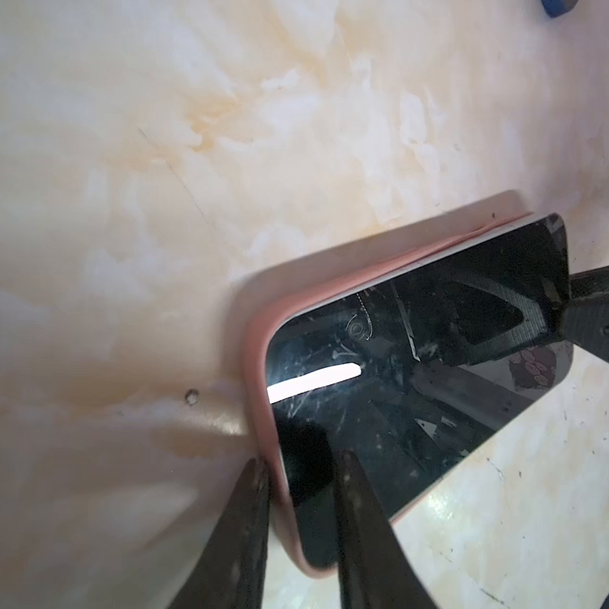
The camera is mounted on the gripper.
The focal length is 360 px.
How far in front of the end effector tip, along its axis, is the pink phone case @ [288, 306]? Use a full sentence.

Looking down the gripper's axis, the fingertips are behind the pink phone case @ [288, 306] by 1.8cm.

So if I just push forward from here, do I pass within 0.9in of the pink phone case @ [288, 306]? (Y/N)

N

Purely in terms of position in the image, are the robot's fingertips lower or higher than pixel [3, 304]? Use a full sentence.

The robot's fingertips are lower in the image.

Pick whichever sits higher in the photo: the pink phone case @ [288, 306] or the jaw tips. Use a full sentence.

The pink phone case @ [288, 306] is higher in the photo.

